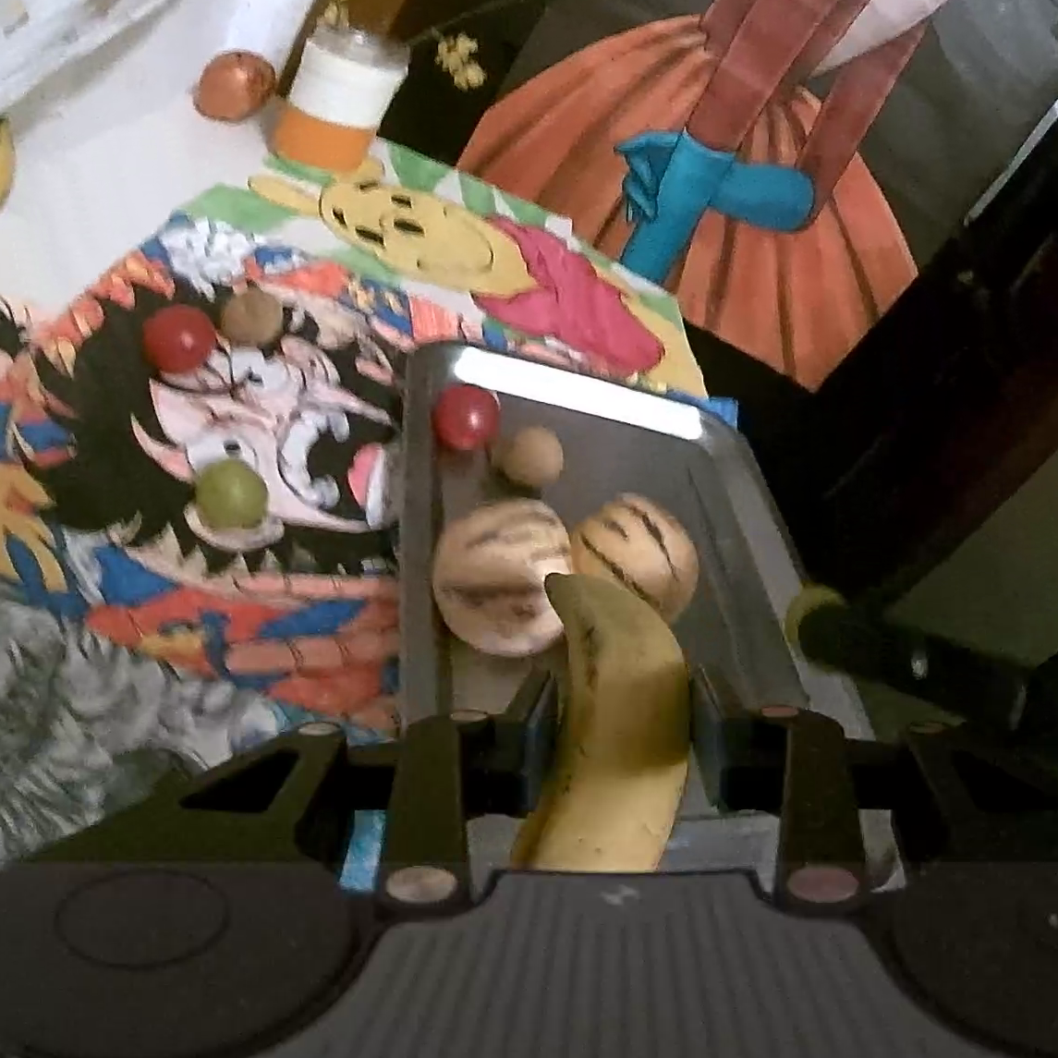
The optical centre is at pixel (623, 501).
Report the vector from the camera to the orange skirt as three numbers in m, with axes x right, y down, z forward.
[0.238, -0.298, 0.873]

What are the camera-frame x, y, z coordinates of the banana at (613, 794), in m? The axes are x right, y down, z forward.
[-0.001, 0.048, 0.113]

